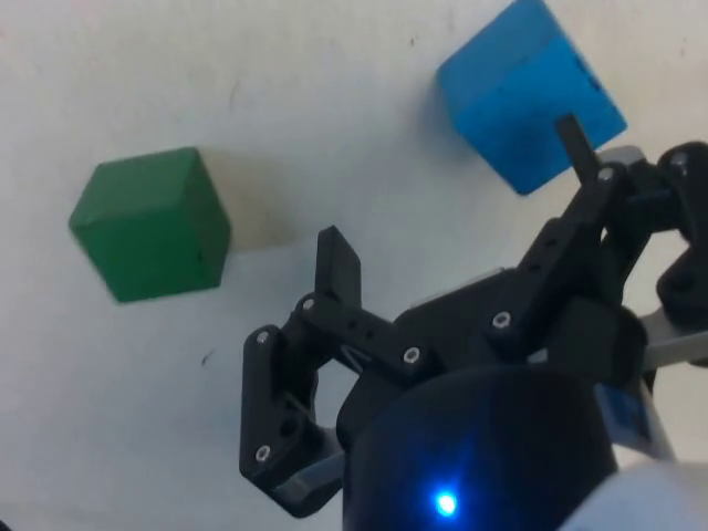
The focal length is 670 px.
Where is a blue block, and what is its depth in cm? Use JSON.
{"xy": [530, 93], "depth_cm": 24.4}
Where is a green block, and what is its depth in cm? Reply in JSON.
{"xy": [153, 225], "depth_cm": 28.4}
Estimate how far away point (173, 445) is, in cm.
46.4
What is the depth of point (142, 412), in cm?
44.2
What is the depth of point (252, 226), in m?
0.345
